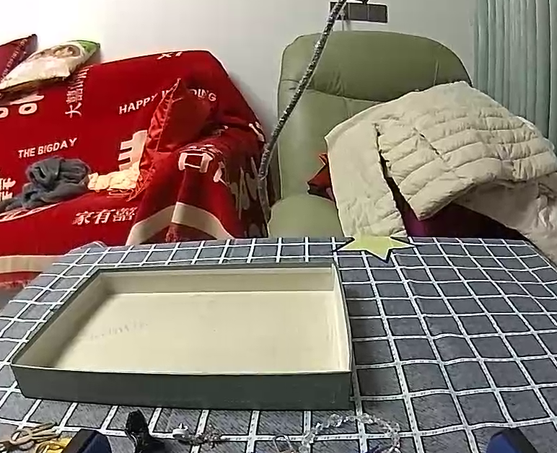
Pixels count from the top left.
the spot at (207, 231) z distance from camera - 1167 millimetres
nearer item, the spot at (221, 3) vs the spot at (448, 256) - the spot at (448, 256)
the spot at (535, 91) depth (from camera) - 1325 millimetres
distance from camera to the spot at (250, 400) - 310 millimetres
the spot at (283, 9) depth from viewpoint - 1855 millimetres
